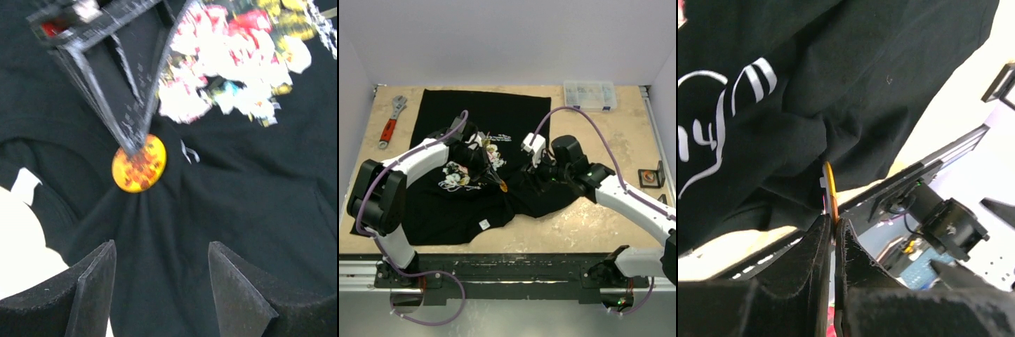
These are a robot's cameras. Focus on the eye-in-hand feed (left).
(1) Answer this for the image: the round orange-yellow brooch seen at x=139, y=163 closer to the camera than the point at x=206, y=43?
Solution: yes
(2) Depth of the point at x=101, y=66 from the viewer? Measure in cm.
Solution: Looks like 16.8 cm.
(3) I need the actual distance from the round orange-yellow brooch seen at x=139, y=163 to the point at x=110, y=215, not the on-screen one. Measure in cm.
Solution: About 7.7 cm.
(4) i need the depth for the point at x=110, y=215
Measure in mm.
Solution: Maybe 273 mm.
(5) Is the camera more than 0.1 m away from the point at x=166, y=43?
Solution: yes
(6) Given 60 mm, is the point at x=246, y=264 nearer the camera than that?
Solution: no
